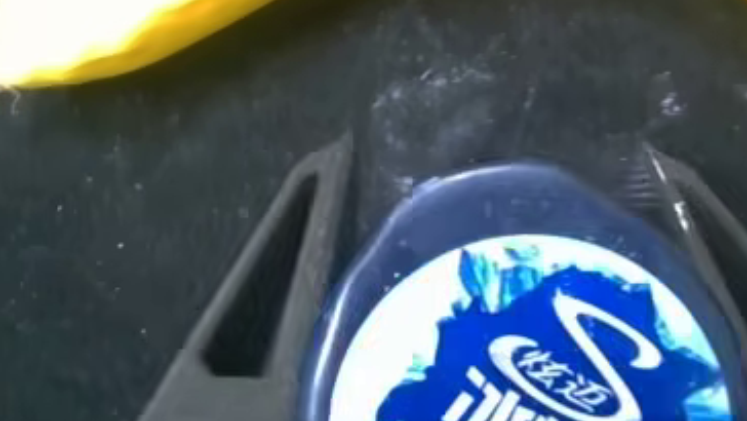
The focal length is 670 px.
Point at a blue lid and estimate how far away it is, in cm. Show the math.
Location: (520, 405)
Edges: (319, 355), (719, 361)
Apparent size = √((719 − 319)² + (361 − 355)²) = 400 px
Actual size ≈ 3.9 cm
Distance from the camera = focal length × actual size ÷ apparent size = 670 × 3.9 ÷ 400 = 6.5 cm
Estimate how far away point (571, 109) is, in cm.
14.3
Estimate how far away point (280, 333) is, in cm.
8.0
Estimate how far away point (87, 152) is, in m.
0.157
